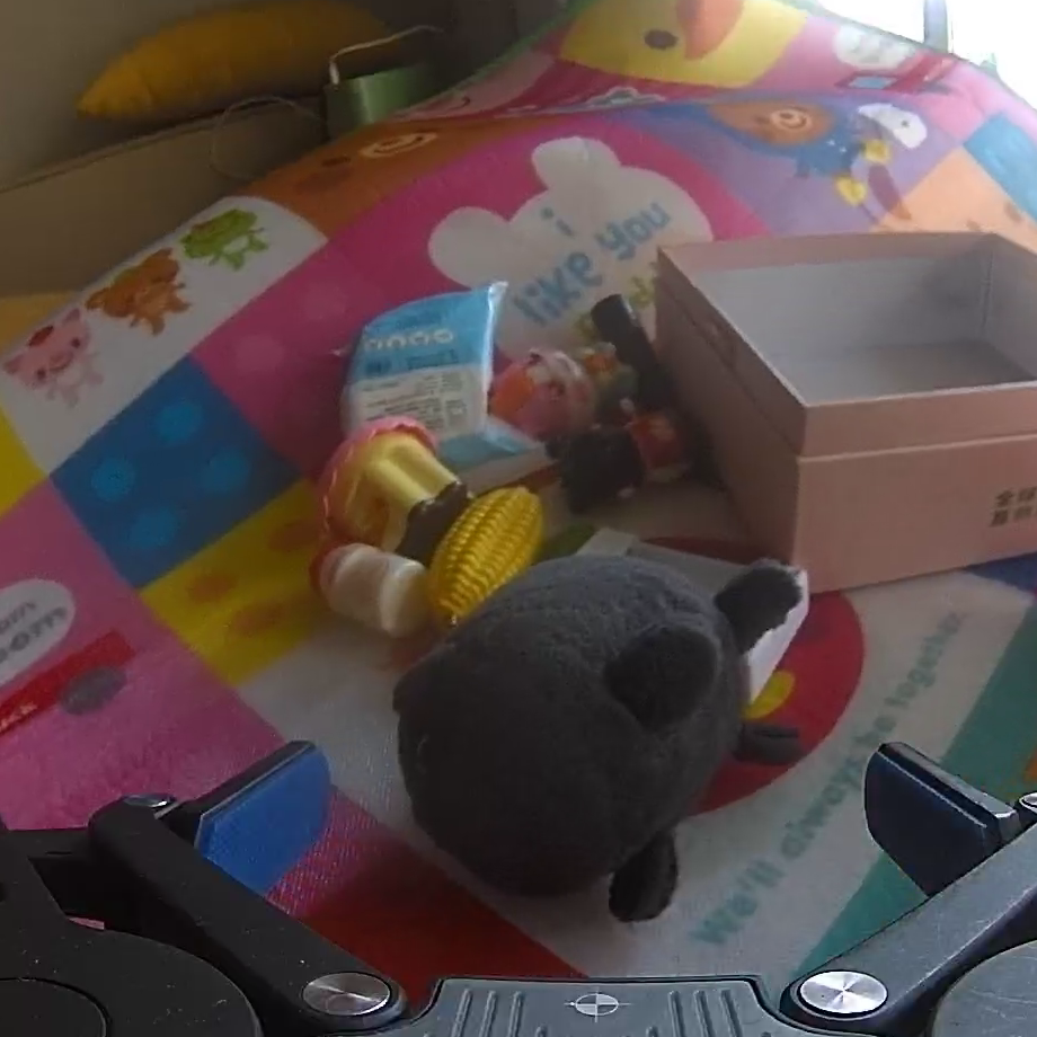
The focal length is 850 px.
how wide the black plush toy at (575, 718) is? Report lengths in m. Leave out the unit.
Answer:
0.063
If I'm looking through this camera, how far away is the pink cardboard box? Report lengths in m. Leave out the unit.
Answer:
0.237
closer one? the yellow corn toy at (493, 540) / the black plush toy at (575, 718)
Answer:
black plush toy
